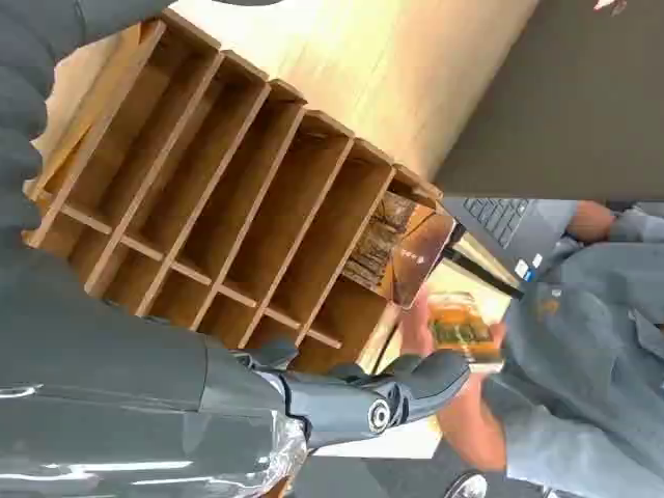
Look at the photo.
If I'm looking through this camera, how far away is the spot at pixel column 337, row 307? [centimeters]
27.7 cm
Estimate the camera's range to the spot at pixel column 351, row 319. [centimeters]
26.7 cm
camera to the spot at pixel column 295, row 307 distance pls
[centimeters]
26.3 cm
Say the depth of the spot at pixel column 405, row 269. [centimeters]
24.1 cm
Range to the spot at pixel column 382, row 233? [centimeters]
25.2 cm
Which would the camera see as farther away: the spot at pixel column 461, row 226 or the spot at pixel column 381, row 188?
the spot at pixel column 461, row 226
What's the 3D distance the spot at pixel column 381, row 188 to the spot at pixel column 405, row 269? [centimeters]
4.7 cm
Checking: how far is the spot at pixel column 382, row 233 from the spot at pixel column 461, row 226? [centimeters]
30.2 cm
